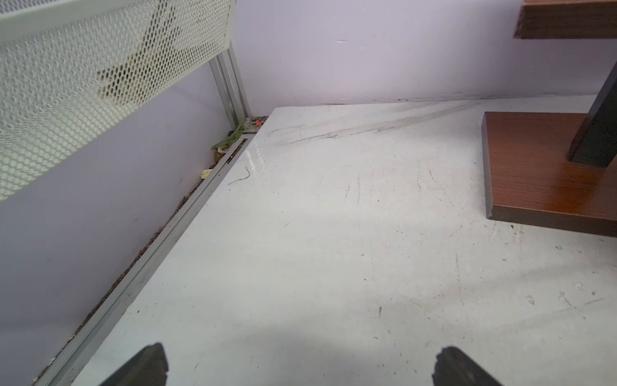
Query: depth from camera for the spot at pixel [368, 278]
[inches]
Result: About 8.3 inches from the camera.
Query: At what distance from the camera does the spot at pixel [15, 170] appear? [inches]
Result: Looks like 5.3 inches.
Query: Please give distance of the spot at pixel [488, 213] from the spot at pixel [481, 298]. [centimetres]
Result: Approximately 7.5 centimetres.
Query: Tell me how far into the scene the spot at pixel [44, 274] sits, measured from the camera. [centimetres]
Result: It's roughly 23.9 centimetres from the lens.
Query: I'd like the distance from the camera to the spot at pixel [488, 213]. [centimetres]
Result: Roughly 23.1 centimetres.
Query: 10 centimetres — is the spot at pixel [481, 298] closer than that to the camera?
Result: no
